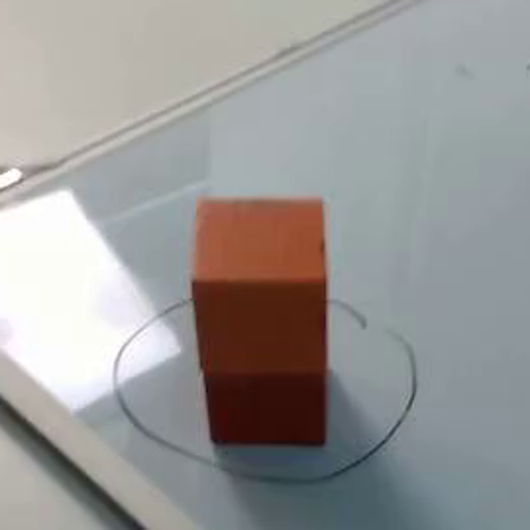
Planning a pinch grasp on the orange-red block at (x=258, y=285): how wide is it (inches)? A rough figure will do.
Approx. 2 inches
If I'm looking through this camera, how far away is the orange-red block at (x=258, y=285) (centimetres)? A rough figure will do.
Approx. 44 centimetres
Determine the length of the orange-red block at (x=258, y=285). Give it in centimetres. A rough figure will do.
Approx. 10 centimetres
